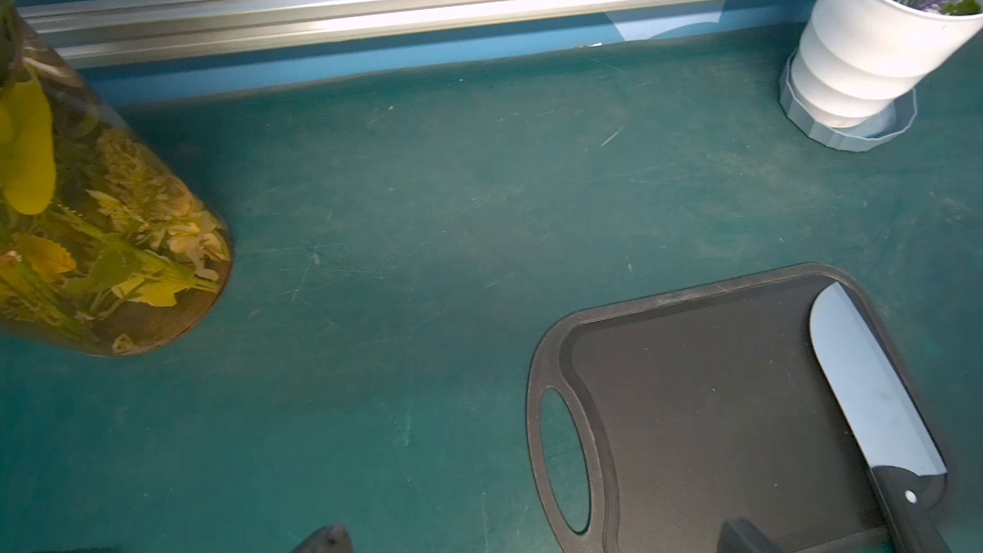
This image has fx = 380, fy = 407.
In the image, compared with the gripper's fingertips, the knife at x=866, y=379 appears higher.
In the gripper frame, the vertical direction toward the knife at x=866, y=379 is down.
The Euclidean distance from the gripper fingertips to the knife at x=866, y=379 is 0.330 m.
